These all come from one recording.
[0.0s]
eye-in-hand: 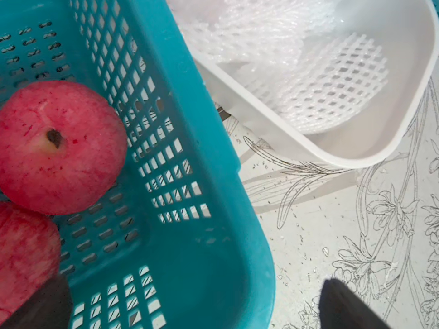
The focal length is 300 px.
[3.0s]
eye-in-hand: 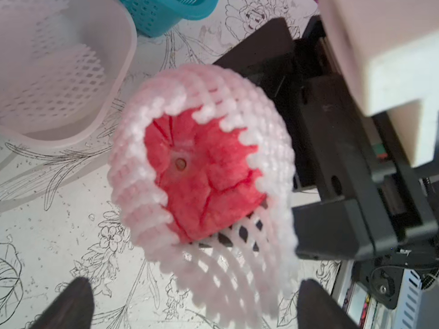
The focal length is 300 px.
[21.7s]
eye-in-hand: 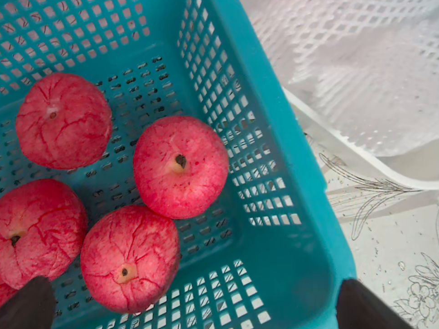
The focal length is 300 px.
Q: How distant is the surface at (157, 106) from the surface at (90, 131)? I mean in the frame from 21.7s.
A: 3.0 inches
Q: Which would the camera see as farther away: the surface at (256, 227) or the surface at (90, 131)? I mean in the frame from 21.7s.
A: the surface at (256, 227)
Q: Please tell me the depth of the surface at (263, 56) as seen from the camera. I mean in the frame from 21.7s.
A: 7.0 inches
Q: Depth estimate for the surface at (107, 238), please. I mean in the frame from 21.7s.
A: 7.9 inches
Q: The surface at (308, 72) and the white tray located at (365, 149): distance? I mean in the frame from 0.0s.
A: 2.4 inches
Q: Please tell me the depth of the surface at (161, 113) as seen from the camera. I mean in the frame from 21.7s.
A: 10.7 inches
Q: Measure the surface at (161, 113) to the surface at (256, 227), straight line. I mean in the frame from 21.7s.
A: 4.8 inches
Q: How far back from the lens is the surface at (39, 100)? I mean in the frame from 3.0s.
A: 9.7 inches
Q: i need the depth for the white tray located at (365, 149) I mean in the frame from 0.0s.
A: 8.2 inches
